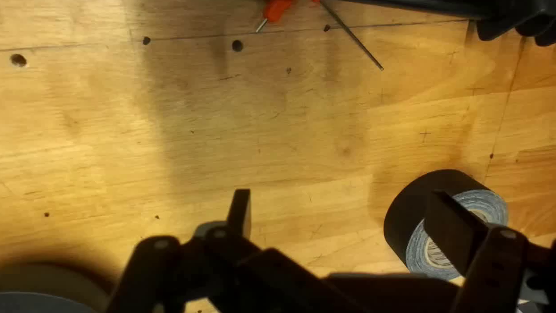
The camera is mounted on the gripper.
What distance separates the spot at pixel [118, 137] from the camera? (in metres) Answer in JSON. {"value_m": 0.281}
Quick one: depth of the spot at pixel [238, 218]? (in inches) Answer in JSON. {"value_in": 5.0}
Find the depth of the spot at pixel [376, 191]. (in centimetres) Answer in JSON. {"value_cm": 37.4}
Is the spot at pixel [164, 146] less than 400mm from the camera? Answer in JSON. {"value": true}
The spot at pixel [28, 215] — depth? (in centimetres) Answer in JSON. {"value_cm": 29.0}
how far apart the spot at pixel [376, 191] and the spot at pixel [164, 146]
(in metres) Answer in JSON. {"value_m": 0.233}
